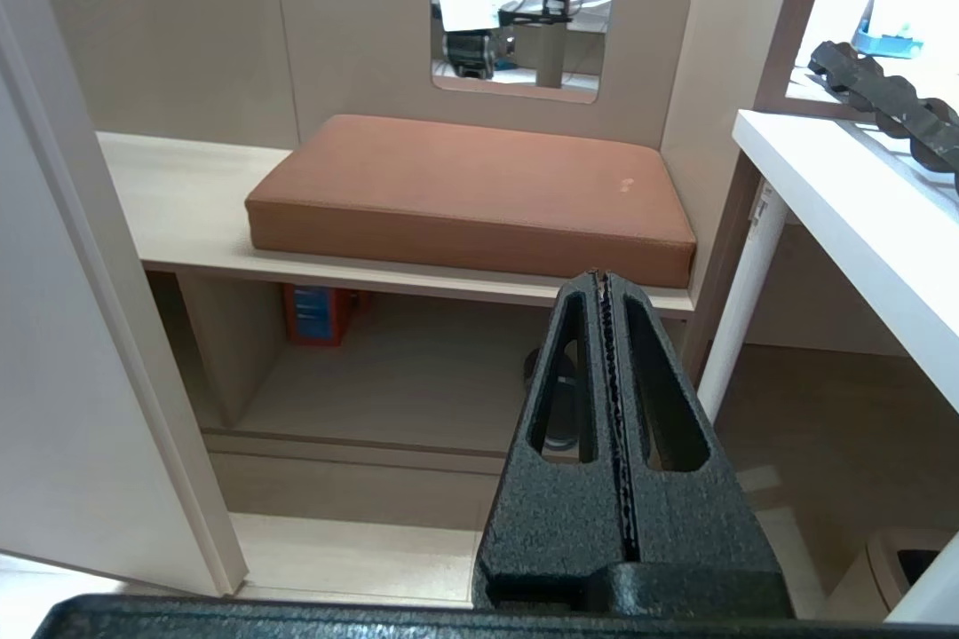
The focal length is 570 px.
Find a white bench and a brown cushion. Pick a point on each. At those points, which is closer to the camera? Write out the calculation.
White bench: pixel (907, 265), depth ≈ 37.8 cm
Brown cushion: pixel (471, 190), depth ≈ 91.1 cm
Compare the depths: 37.8 < 91.1
Closer to the camera: white bench
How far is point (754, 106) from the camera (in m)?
0.684
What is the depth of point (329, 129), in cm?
107.1
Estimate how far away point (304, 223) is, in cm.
84.1
